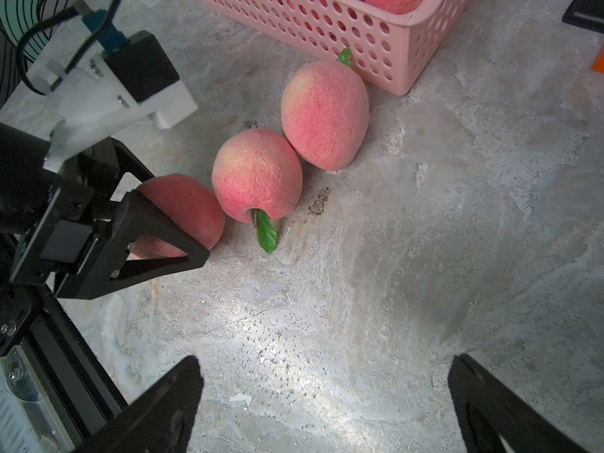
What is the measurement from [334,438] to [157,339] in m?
0.188

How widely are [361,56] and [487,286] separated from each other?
0.665 feet

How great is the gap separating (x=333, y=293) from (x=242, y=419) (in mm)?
127

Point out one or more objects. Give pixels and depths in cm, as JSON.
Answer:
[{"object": "leafed peach", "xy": [257, 173], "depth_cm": 19.1}, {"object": "pink basket", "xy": [391, 80], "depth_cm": 21.8}, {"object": "table", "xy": [501, 235], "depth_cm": 18.3}]

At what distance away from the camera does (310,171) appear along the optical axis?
246 millimetres

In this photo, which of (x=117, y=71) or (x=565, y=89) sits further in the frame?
(x=565, y=89)

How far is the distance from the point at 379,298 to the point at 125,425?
174 mm

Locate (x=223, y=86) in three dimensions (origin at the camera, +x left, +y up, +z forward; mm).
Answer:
(93, 157, 312)

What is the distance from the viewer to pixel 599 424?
148mm

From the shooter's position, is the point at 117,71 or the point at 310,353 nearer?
the point at 117,71

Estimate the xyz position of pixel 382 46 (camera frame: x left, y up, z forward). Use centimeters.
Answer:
(-6.2, 12.9, 19.1)

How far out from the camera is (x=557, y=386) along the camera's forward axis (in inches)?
6.23

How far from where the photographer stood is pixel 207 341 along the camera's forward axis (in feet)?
0.810

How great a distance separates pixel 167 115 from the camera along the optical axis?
19.1cm

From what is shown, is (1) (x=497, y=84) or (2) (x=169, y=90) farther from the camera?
(1) (x=497, y=84)

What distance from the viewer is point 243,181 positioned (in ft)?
0.631

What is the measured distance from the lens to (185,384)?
9.1 centimetres

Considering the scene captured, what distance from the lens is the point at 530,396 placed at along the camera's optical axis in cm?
16.2
